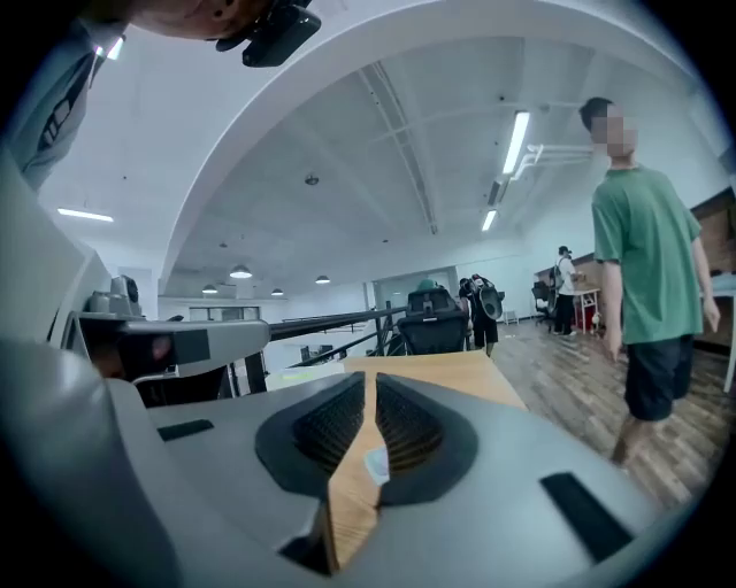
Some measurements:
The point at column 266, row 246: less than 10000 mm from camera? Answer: yes
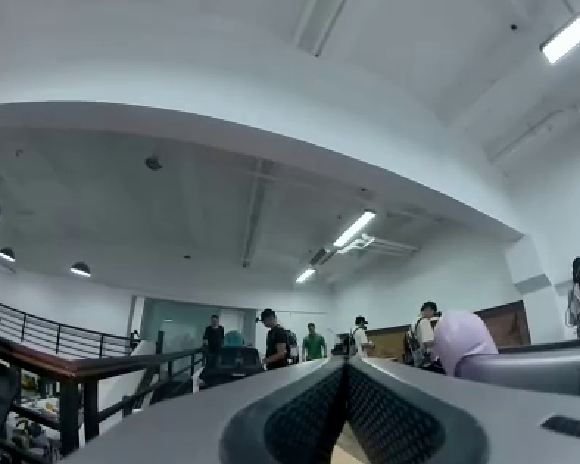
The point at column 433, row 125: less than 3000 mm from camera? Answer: yes
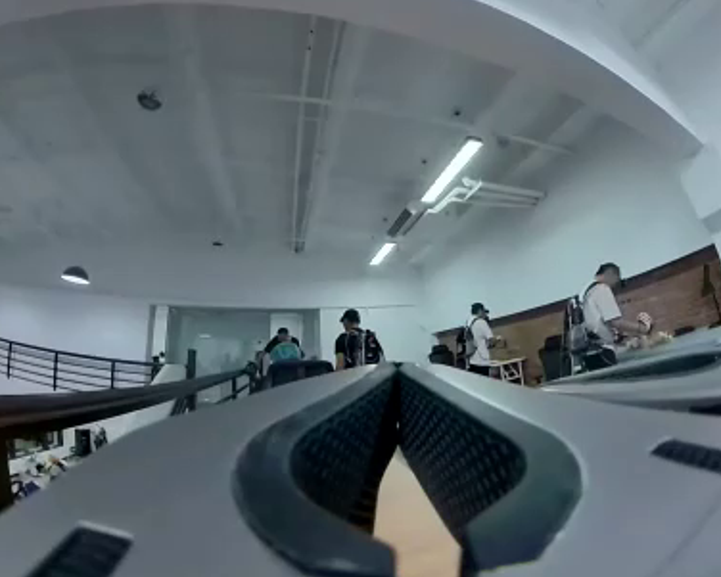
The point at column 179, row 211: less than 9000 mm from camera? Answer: yes
